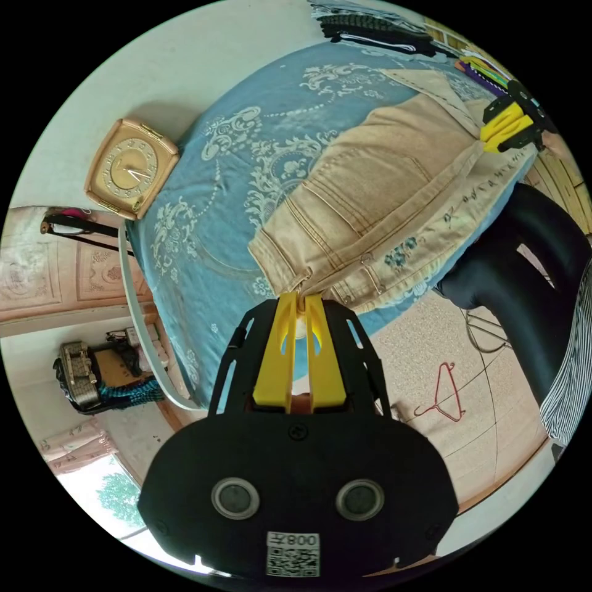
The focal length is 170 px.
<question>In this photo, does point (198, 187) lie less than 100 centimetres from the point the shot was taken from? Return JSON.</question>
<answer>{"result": true}</answer>
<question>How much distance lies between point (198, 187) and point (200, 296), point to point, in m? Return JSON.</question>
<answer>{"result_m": 0.422}</answer>
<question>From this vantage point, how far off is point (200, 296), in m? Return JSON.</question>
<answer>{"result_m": 0.527}</answer>
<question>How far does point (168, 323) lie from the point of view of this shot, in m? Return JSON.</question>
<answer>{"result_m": 0.621}</answer>
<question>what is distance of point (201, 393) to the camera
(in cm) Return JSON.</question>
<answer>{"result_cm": 55.7}</answer>
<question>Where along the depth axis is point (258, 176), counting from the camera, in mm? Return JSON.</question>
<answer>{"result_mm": 425}</answer>
